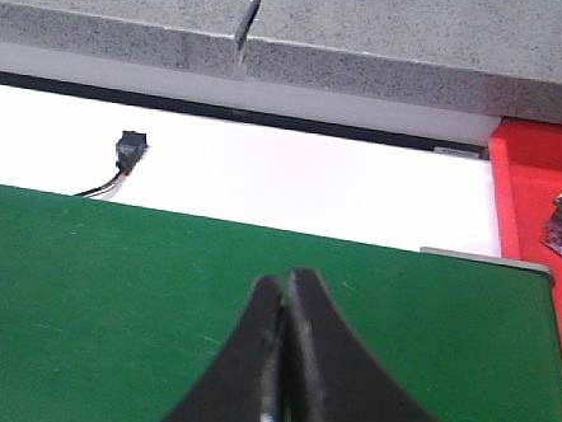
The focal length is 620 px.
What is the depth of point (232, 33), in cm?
49.4
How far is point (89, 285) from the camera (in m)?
0.346
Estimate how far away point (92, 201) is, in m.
0.390
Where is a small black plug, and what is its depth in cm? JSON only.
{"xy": [130, 148], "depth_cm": 51.4}
